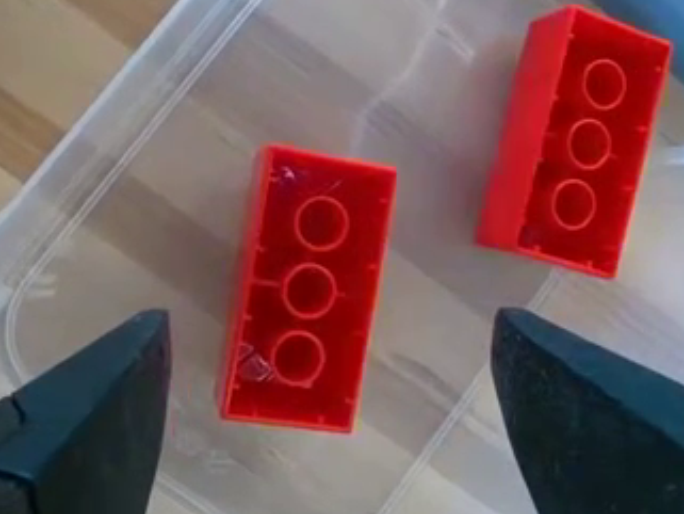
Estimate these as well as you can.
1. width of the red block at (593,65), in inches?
about 1.4 inches
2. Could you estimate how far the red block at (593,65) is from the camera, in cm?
about 17.7 centimetres
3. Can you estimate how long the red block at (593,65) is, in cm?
about 6.4 centimetres
